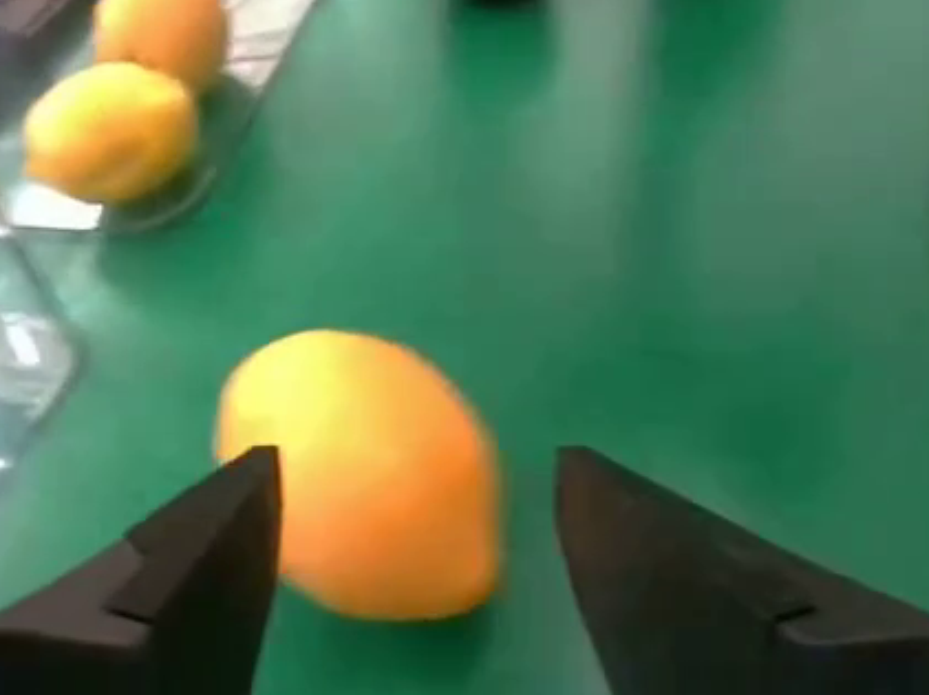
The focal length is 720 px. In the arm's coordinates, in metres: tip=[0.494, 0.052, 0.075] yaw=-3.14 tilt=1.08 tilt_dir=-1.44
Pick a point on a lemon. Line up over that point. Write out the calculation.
Lemon: pixel (362, 475)
Spot straight below the gripper: (468, 610)
Gap right in the picture ≈ -0.017 m
Gap up in the picture ≈ 0.020 m
Picture right, in the arm's axes = (cos(yaw), sin(yaw)) = (cos(-3.14), sin(-3.14)) = (-1.000, -0.002)
Picture up, in the arm's axes = (-sin(yaw), cos(yaw)) = (0.002, -1.000)
Move = gap right · picture right + gap up · picture up = -0.017 · (-1.000, -0.002) + 0.020 · (0.002, -1.000) = (0.017, -0.020) m
Target = tip + move = (0.494, 0.052) + (0.017, -0.020) = (0.511, 0.032) m
Distance to move = √(0.017² + (-0.020)²) = 0.026 m
Lined up before moving (within 0.02 m)? 0.026 ≥ 0.02, so no
